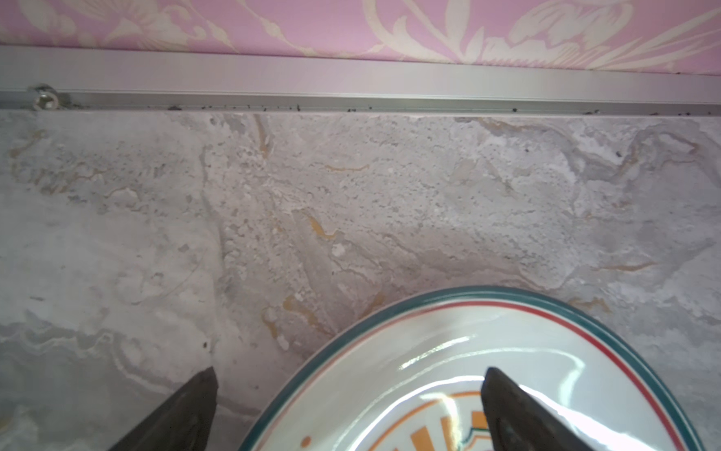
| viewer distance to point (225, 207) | 0.113 m. |
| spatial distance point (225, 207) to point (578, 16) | 0.197 m. |
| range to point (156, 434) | 0.063 m. |
